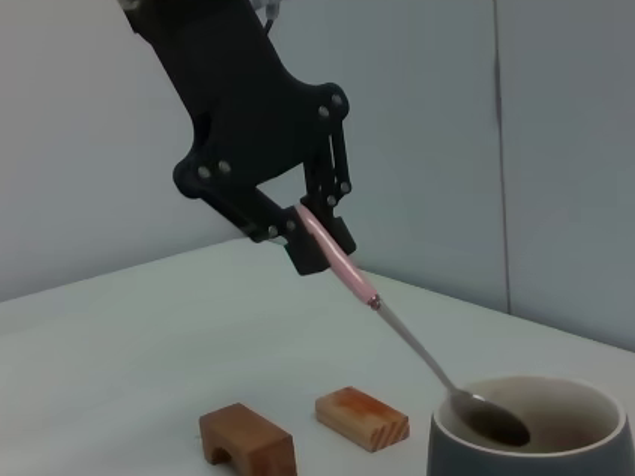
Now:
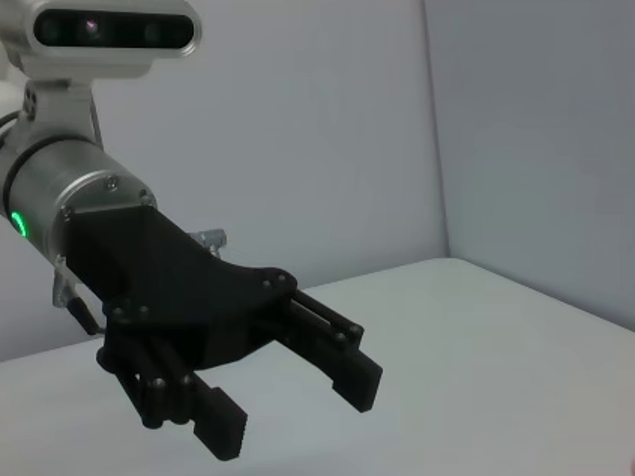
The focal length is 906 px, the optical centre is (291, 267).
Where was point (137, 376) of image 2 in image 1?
moved
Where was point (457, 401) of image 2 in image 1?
[260, 344]
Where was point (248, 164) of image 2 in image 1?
[56, 154]
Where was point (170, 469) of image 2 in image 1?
[5, 420]
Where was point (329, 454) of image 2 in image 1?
[152, 393]
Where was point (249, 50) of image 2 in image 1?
[52, 47]
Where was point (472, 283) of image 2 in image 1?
[268, 255]
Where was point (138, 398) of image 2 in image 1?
moved
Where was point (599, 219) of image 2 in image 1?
[370, 189]
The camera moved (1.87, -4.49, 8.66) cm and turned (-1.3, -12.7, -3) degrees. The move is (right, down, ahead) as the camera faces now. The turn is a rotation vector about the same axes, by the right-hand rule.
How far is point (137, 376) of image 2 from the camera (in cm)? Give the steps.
In image 1: it moved, so can't triangulate
Depth by eye: about 37.4 cm
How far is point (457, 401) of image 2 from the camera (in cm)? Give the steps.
In image 1: (260, 344)
Lens distortion: small
Without the rotation = (260, 344) rotated by (1.3, 12.7, 3) degrees = (459, 328)
Parallax in y = 328 - 401 = -73 px
Pixels from centre = 328 - 267 = 61 px
Depth = (focal length * move down - pixels from centre * move ahead) / parallax = (906 * (-4.49) - 61 * 8.66) / (-73) = (-4067.94 - 528.26) / (-73) = -4596.2 / (-73) = 63.0 cm
